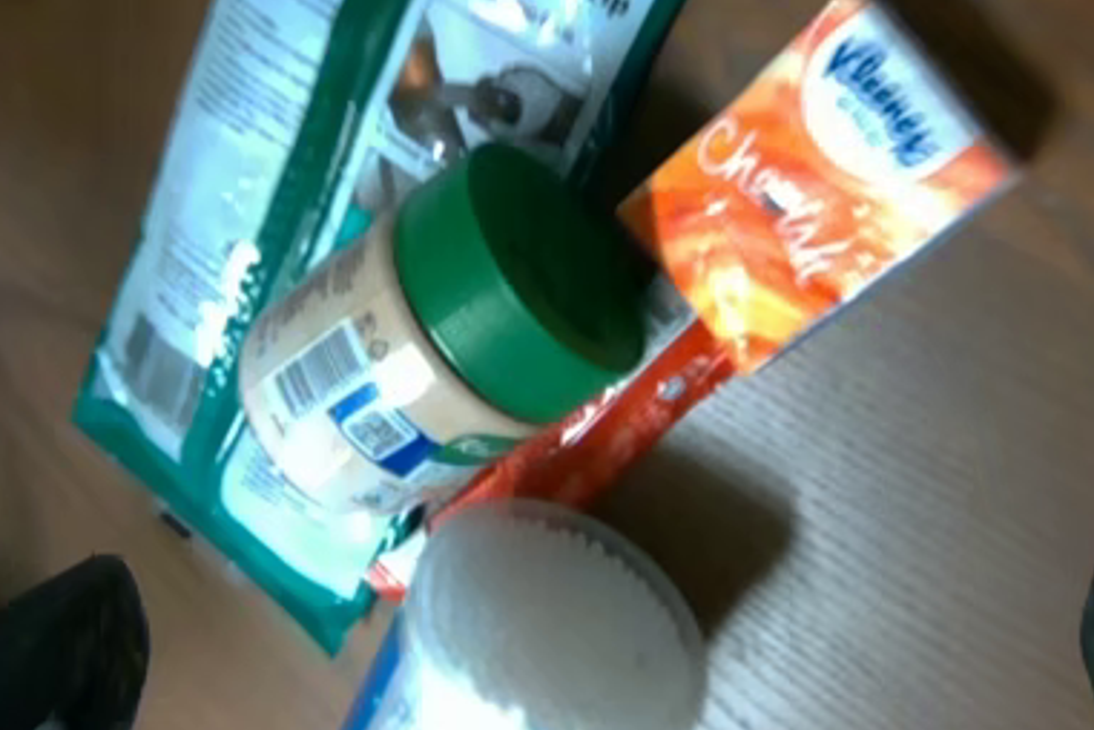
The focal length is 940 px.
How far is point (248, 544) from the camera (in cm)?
32.5
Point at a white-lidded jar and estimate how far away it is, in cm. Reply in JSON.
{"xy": [526, 708], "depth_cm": 21.5}
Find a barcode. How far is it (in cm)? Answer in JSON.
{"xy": [162, 372], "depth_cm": 32.2}
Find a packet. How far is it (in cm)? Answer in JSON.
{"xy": [845, 165], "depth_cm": 19.6}
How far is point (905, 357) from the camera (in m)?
0.227
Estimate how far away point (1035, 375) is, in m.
0.215
